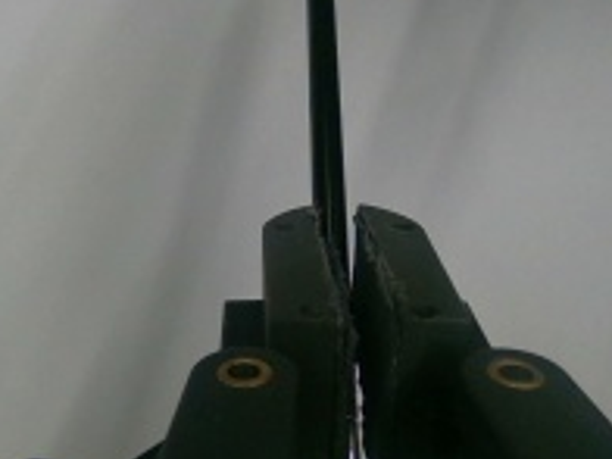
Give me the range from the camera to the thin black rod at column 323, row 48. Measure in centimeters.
12.6 centimeters
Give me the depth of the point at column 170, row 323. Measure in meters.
0.191 meters
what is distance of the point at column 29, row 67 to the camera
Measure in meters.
0.215 meters
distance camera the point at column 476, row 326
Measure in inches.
3.1 inches
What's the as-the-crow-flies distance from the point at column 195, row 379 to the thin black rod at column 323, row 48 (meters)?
0.075 meters
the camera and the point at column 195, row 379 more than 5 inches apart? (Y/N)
N
